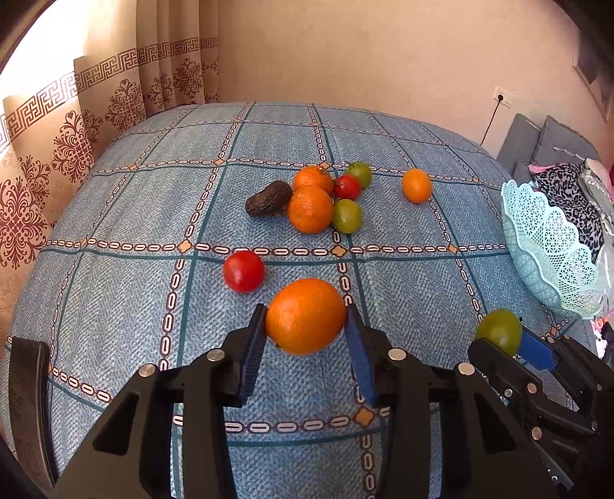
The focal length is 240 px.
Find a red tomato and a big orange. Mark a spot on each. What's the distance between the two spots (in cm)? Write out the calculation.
Red tomato: pixel (244, 267), depth ≈ 15.0 cm
Big orange: pixel (306, 316), depth ≈ 10.5 cm
Offset in the image plane ≈ 4.4 cm
Depth offset = 15.0 - 10.5 = 4.5 cm
Distance = √(offset in the image plane² + depth offset²) = √(4.4² + 4.5²) = 6.3 cm
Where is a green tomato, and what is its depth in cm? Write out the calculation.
Location: (348, 213)
Opposite edges: (347, 199), (347, 233)
Span in pixels = 233 - 199 = 34 px
Actual span ≈ 3.0 cm
Distance = focal length · actual span / span in pixels = 240 · 3.0 / 34 = 21.2 cm
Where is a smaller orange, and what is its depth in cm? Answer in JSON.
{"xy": [416, 184], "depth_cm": 23.0}
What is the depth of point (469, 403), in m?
0.05
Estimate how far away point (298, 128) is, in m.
0.33
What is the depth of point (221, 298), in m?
0.16
